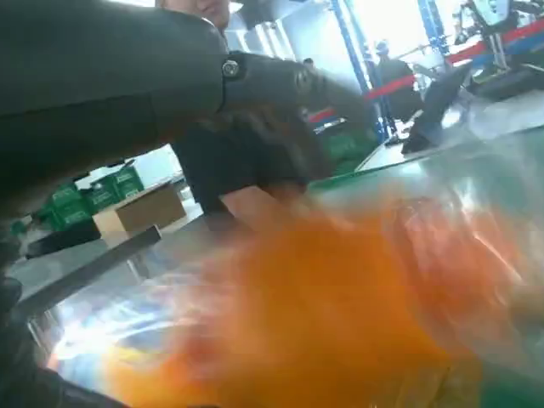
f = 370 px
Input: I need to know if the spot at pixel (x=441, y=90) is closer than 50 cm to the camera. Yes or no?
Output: No
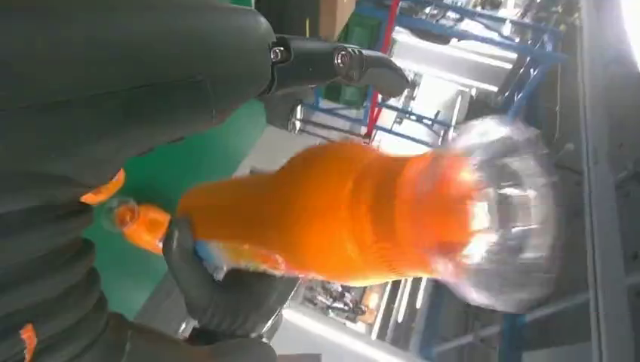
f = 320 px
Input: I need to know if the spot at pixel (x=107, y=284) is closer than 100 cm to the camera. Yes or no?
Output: Yes
